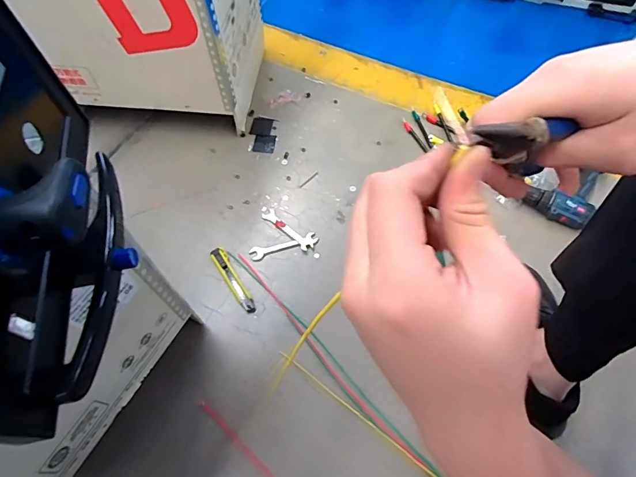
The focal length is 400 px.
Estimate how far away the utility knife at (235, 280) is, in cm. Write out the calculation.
Edge pixels: (214, 248), (252, 313)
Real size across the view ≈ 15.2 cm
Size in pixels = √((252 - 214)² + (313 - 248)²) = 75 px
Distance = focal length · real size / size in pixels = 400 · 15.2 / 75 = 81.1 cm
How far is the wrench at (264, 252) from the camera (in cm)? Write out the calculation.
Edge pixels: (249, 256), (319, 239)
Real size across the view ≈ 15.5 cm
Size in pixels = √((319 - 249)² + (256 - 239)²) = 72 px
Distance = focal length · real size / size in pixels = 400 · 15.5 / 72 = 86.1 cm
